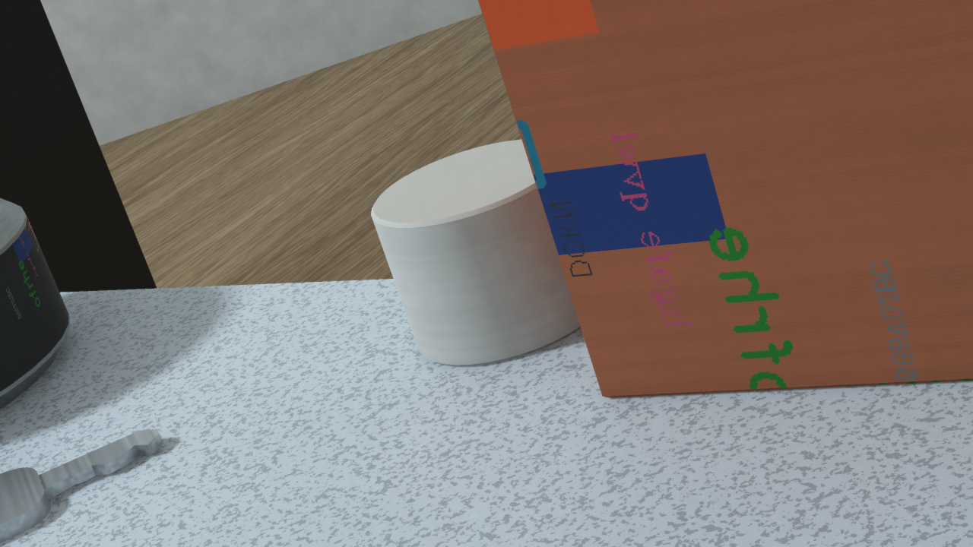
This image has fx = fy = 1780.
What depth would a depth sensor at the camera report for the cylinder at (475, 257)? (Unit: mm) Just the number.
318
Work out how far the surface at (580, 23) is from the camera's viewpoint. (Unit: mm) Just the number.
268
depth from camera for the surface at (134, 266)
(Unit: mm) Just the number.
1913
